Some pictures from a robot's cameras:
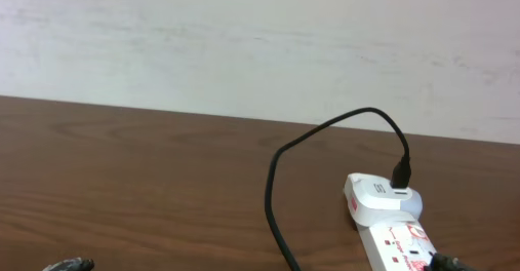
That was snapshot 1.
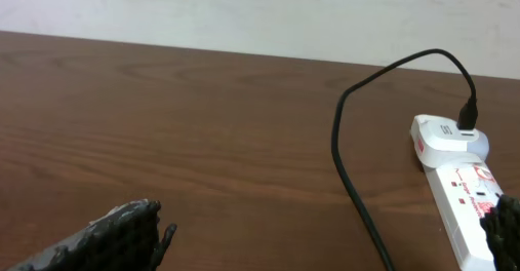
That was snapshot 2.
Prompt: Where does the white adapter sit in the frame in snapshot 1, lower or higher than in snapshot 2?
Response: lower

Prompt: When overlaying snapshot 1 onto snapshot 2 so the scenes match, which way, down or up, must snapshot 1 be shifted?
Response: up

